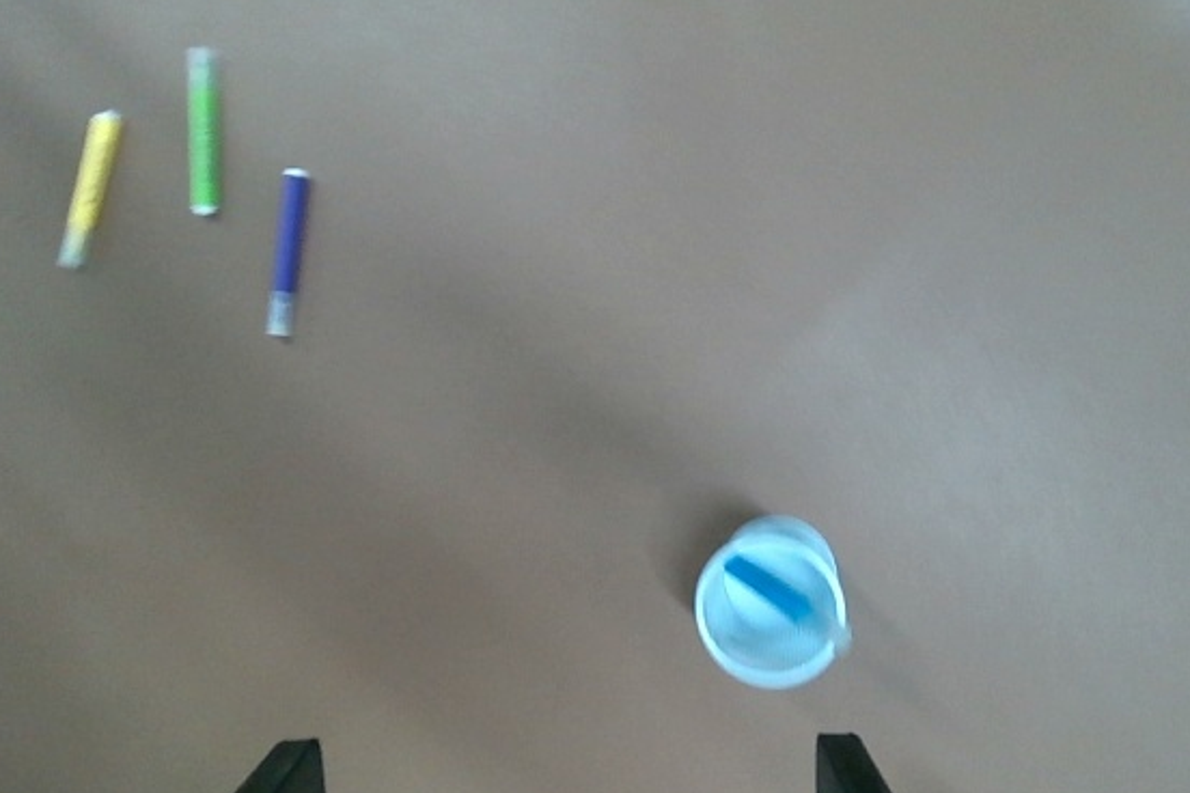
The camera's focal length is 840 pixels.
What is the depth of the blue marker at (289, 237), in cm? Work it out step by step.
Actual size ≈ 13.4 cm
Edges: (279, 337), (297, 168)
Size in the image = √((297 - 279)² + (337 - 168)²) = 170 px
Depth = focal length × actual size / size in the image = 840 × 13.4 / 170 = 66.2 cm
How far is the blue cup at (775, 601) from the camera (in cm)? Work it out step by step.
Actual size ≈ 10.0 cm
Edges: (696, 622), (838, 586)
Size in the image = √((838 - 696)² + (622 - 586)²) = 146 px
Depth = focal length × actual size / size in the image = 840 × 10.0 / 146 = 57.5 cm
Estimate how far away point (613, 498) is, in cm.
61.9
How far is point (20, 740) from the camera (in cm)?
75.6
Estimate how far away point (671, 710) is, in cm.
61.7
